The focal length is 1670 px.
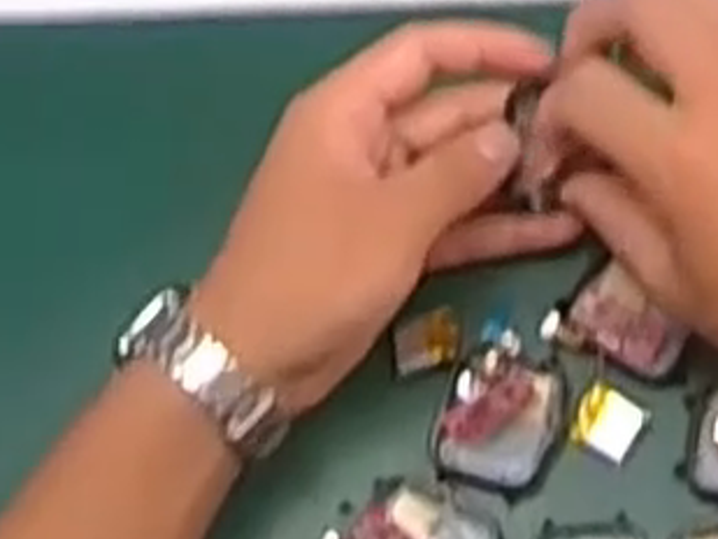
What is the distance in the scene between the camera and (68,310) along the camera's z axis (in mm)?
662

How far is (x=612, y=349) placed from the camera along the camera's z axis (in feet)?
1.742

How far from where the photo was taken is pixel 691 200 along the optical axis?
1.537 ft

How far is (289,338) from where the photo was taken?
49.8 centimetres

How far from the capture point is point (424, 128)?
0.531 m

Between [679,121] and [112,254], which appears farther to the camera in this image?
[112,254]

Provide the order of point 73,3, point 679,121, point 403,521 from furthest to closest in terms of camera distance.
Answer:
point 73,3
point 403,521
point 679,121

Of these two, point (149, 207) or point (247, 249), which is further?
point (149, 207)

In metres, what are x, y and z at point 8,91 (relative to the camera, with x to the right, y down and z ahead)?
(-0.130, -0.067, 0.643)

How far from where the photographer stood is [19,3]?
0.636 meters

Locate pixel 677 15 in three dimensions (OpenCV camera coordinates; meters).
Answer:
(0.092, -0.074, 0.478)

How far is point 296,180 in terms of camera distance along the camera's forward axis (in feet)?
1.650

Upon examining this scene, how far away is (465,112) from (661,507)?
5.43 inches

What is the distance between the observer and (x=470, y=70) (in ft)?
1.719

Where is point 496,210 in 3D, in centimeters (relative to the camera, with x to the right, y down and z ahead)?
(4.4, -1.9, 54.2)

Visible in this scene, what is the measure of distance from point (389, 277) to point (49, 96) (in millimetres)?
202

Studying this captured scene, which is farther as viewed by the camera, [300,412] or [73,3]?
[73,3]

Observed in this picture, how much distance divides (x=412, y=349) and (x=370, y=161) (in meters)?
0.067

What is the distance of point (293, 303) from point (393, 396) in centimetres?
6.3

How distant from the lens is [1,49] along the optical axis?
2.092 feet

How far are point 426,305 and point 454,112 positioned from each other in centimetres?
6.5

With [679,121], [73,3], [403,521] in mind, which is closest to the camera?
[679,121]

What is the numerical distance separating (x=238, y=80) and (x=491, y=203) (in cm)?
18.2
